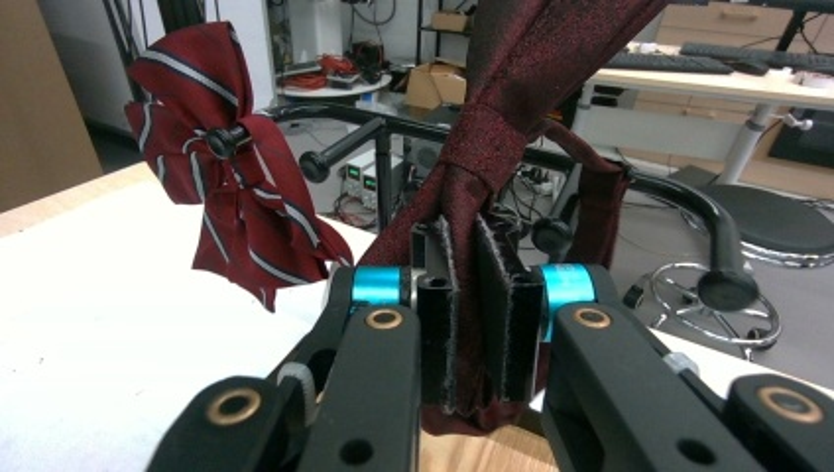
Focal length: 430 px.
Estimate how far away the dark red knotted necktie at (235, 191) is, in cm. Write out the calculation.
True size ~ 12.4 cm
Edges: (157, 43), (286, 286)
Size in pixels = sqrt((286 - 157)**2 + (286 - 43)**2) = 275 px
Depth = focal length * true size / size in pixels = 430 * 12.4 / 275 = 19.4 cm
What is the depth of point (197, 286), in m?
0.371
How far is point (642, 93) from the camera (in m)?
2.106
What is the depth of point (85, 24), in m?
1.667
